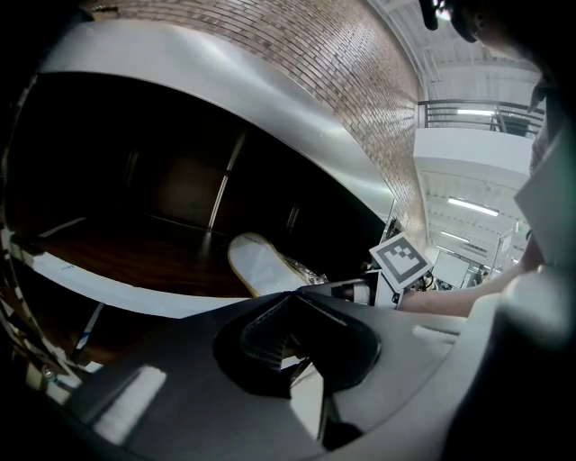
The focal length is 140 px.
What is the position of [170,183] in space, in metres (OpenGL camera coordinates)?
(-0.417, 0.158, -0.378)

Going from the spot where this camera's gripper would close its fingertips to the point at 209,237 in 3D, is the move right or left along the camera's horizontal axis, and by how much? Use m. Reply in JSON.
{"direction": "left", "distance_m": 0.289}

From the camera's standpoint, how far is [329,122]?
148 mm

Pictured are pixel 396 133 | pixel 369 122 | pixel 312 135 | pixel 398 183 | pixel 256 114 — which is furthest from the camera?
pixel 398 183

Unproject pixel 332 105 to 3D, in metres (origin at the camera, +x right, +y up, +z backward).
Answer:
(0.287, 0.792, -0.679)

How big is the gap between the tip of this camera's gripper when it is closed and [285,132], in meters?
0.156

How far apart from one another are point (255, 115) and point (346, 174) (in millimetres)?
148

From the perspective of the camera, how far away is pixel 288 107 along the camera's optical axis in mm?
118

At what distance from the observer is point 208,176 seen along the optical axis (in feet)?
1.436

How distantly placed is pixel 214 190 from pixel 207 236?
0.173 meters

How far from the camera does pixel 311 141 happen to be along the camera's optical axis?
145 mm

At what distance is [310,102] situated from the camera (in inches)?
4.99

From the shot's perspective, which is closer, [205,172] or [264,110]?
[264,110]

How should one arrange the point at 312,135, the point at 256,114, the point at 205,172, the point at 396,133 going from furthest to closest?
the point at 396,133 > the point at 205,172 > the point at 312,135 > the point at 256,114

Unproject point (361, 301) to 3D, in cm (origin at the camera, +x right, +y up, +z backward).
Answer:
(9.4, -9.5, -15.0)

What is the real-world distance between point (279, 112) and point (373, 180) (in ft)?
0.712

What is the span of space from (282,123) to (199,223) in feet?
1.614

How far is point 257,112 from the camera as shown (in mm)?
107

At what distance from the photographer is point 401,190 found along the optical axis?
1.546 metres

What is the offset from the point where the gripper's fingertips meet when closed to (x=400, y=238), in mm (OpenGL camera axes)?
(144, 39, -42)

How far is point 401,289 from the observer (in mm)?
113

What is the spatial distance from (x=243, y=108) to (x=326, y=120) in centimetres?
10.5

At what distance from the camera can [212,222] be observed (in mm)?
493

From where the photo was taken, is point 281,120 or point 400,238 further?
point 400,238

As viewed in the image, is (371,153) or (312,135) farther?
(371,153)

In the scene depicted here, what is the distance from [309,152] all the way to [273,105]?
0.066 metres
